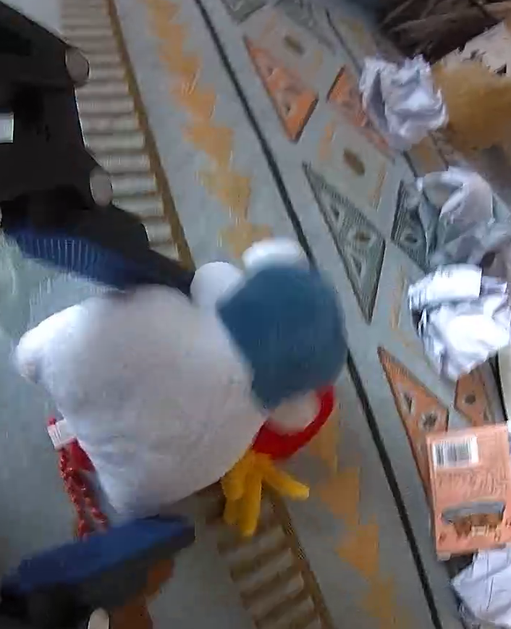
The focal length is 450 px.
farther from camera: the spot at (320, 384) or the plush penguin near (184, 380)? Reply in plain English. In terms of distance to the camera, between the spot at (320, 384) and the plush penguin near (184, 380) the larger belongs to the spot at (320, 384).
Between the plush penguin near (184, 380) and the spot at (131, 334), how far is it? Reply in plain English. In the real scene, the spot at (131, 334) and the plush penguin near (184, 380) are separated by 1.6 centimeters, point to point.
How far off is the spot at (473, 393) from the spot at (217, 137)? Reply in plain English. In the real scene, the spot at (217, 137) and the spot at (473, 393) are separated by 19.5 centimeters, point to point.
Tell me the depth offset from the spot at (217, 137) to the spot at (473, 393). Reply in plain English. Relative to the camera, the spot at (473, 393) is deeper than the spot at (217, 137) by 4.7 centimeters.
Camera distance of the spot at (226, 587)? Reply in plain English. The spot at (226, 587) appears at a camera distance of 12.4 centimeters.
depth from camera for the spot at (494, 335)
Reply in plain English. The spot at (494, 335) lies at roughly 18.4 centimeters from the camera.
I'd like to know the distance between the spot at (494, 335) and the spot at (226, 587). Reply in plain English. The distance of the spot at (494, 335) from the spot at (226, 587) is about 15.7 centimeters.
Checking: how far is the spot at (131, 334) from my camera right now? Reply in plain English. The distance between the lens and the spot at (131, 334) is 9.6 centimeters.
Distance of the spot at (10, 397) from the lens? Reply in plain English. Relative to the camera, the spot at (10, 397) sits at a depth of 11.2 centimeters.
